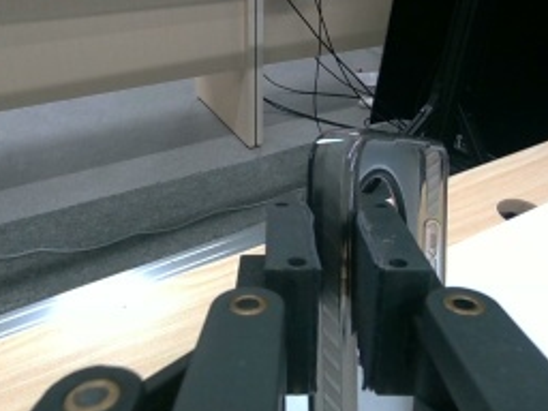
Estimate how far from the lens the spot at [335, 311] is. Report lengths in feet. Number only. 0.3
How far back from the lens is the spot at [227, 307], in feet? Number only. 0.2
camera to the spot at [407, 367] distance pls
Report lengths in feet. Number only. 0.3
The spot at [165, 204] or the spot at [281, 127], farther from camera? spot at [281, 127]
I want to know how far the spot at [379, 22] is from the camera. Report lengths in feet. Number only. 5.7
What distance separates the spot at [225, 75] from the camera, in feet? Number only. 6.0
